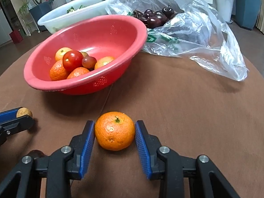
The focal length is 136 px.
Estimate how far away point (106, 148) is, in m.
0.12
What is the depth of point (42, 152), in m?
0.14
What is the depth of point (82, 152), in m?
0.08
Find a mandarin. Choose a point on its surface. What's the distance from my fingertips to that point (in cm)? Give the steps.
Where the fingertips would meet: at (115, 127), depth ≈ 12.9 cm
Mandarin: at (114, 130), depth ≈ 11.0 cm
Forward = object depth − fingertip depth = 11.0 − 12.9 = -1.9 cm
Right of the fingertips ≈ -0.1 cm
Down from the fingertips ≈ -0.2 cm
Total distance = √(forward² + right² + down²) = √((-1.9)² + (-0.1)² + (-0.2)²) = 1.9 cm
